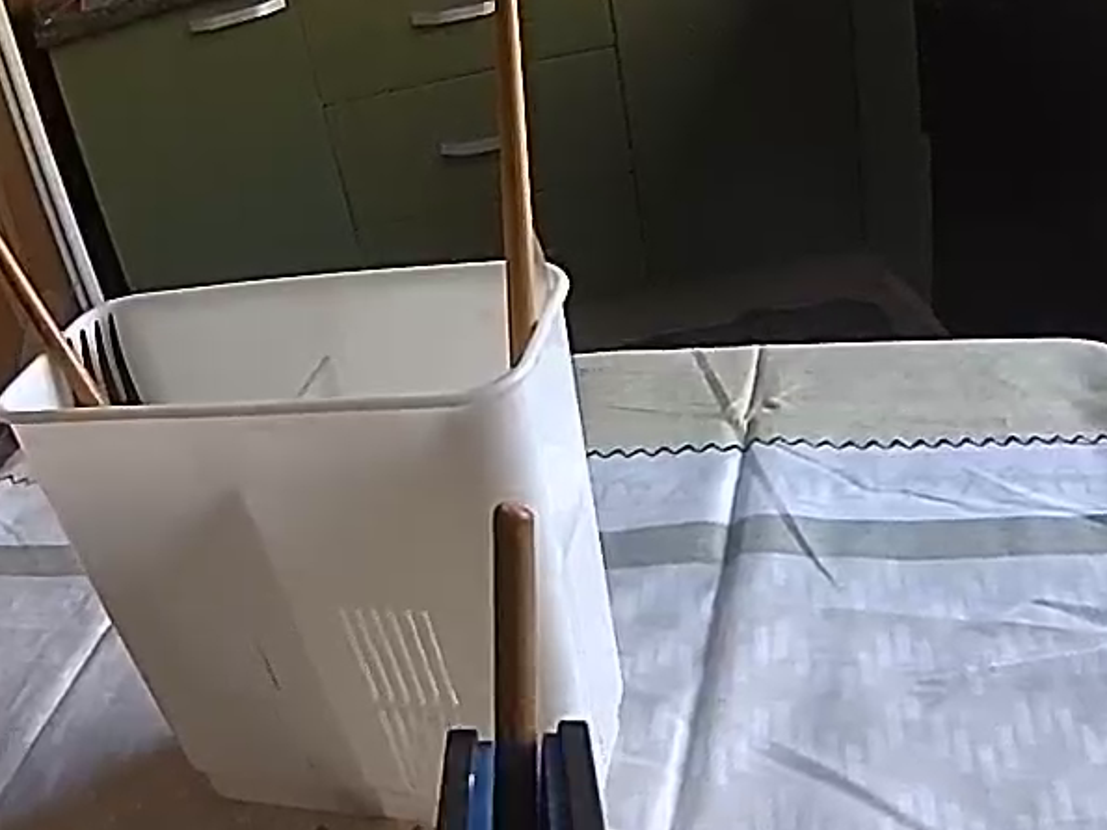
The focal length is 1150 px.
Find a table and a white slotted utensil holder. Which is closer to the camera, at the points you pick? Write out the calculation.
Table: at (973, 680), depth ≈ 34.2 cm
White slotted utensil holder: at (320, 535), depth ≈ 27.0 cm
Depths: 27.0 < 34.2
Closer: white slotted utensil holder
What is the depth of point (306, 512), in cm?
26.6
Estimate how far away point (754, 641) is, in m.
0.376
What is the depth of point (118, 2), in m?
1.564
